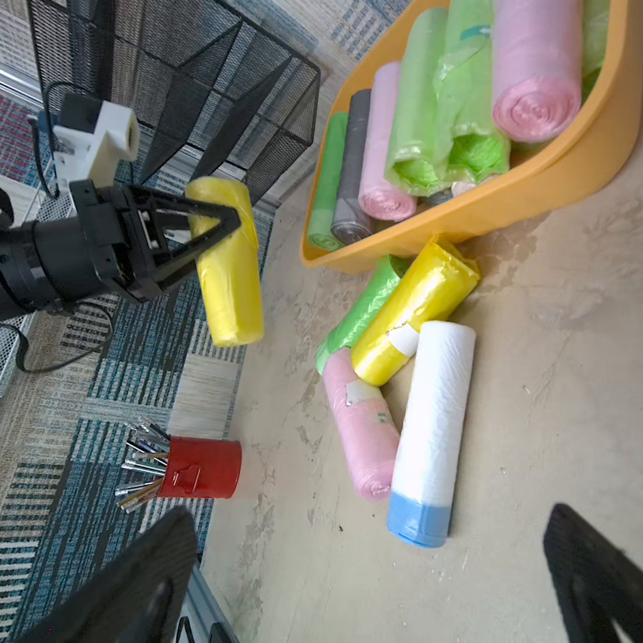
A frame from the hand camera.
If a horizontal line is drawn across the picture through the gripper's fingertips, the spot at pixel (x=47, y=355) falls above it.
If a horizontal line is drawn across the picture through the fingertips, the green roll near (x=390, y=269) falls above it.
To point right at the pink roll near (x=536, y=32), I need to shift 90 millimeters to the right and 130 millimeters up.
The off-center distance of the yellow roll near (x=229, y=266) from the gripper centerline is 118 millimeters to the left.
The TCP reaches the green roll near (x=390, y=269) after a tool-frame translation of 19 millimeters to the right, 26 millimeters down and 266 millimeters forward.
